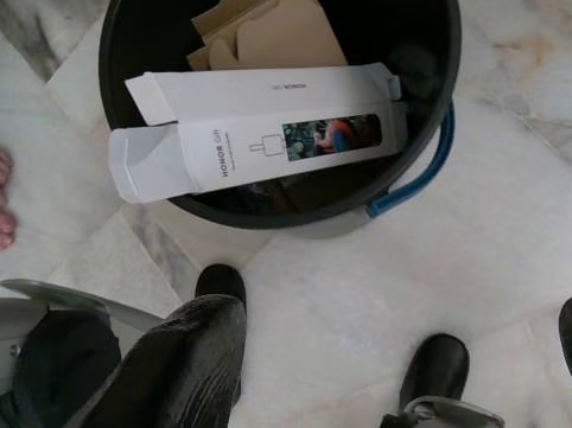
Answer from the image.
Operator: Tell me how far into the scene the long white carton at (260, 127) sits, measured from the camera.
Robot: 42.4 cm
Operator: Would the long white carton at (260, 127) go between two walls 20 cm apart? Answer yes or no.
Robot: Yes
